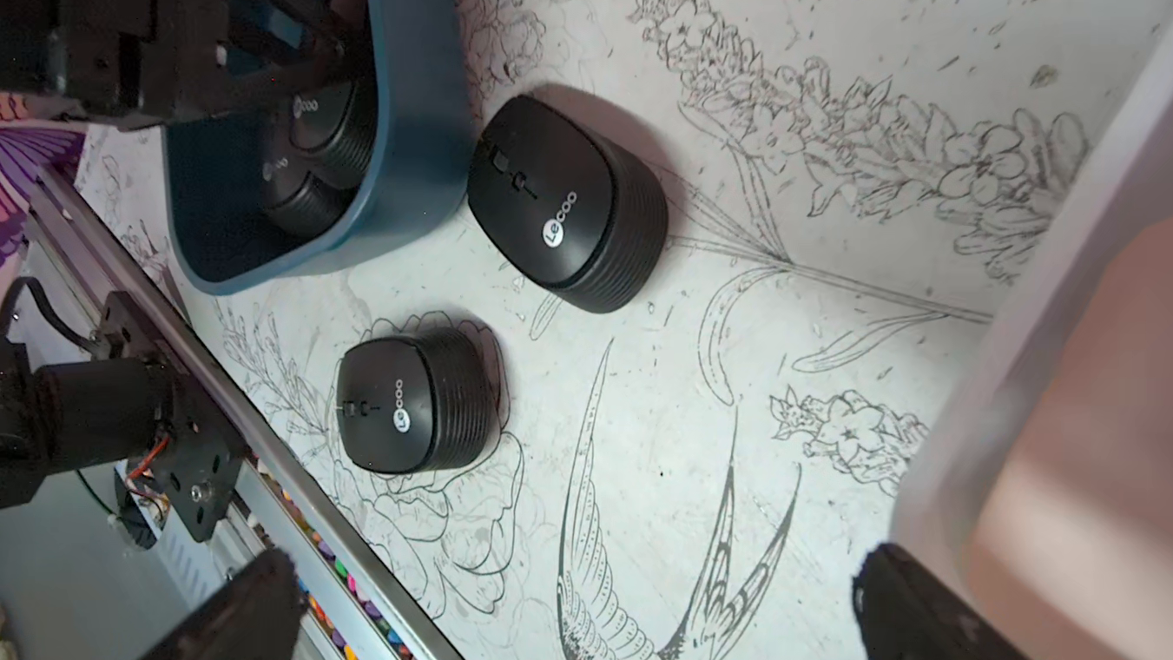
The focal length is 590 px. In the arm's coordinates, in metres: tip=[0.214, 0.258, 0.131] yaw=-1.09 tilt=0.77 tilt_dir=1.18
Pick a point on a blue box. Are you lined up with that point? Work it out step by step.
Blue box: at (430, 36)
Going straight down, the gripper lands at: (771, 445)
Gap right in the image ≈ -0.127 m
Gap up in the image ≈ 0.150 m
Image right, in the arm's axes = (cos(yaw), sin(yaw)) = (cos(-1.09), sin(-1.09)) = (0.462, -0.887)
Image up, in the arm's axes = (-sin(yaw), cos(yaw)) = (0.887, 0.462)
Move = gap right × image right + gap up × image up = -0.127 × (0.462, -0.887) + 0.150 × (0.887, 0.462) = (0.074, 0.182) m
Goal = tip + move = (0.214, 0.258) + (0.074, 0.182) = (0.288, 0.440) m
Length of the move = √(0.074² + 0.182²) = 0.196 m
Lined up (within 0.02 m)? 0.196 ≥ 0.02, so no
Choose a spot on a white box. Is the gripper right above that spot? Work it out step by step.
White box: at (1164, 55)
Going straight down, the gripper lands at: (771, 445)
Gap right in the image ≈ 0.088 m
Gap up in the image ≈ 0.084 m
Image right, in the arm's axes = (cos(yaw), sin(yaw)) = (cos(-1.09), sin(-1.09)) = (0.462, -0.887)
Image up, in the arm's axes = (-sin(yaw), cos(yaw)) = (0.887, 0.462)
Move = gap right × image right + gap up × image up = 0.088 × (0.462, -0.887) + 0.084 × (0.887, 0.462) = (0.115, -0.039) m
Goal = tip + move = (0.214, 0.258) + (0.115, -0.039) = (0.329, 0.219) m
Length of the move = √(0.115² + (-0.039)²) = 0.121 m
Lined up (within 0.02 m)? 0.121 ≥ 0.02, so no
